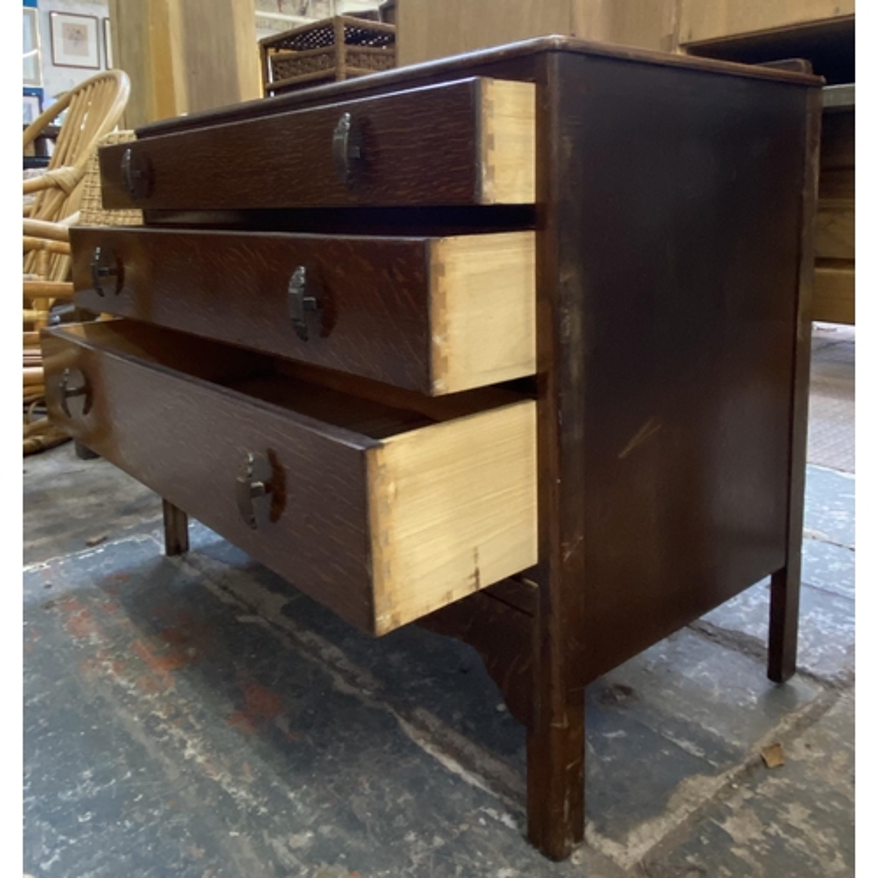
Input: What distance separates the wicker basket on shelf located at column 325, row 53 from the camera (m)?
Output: 4.03 m
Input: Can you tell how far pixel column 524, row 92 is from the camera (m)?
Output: 1.34 m
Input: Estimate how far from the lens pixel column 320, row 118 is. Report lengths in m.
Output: 1.52 m
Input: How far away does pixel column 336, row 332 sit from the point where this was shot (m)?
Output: 1.45 m
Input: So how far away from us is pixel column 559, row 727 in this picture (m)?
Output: 1.49 m
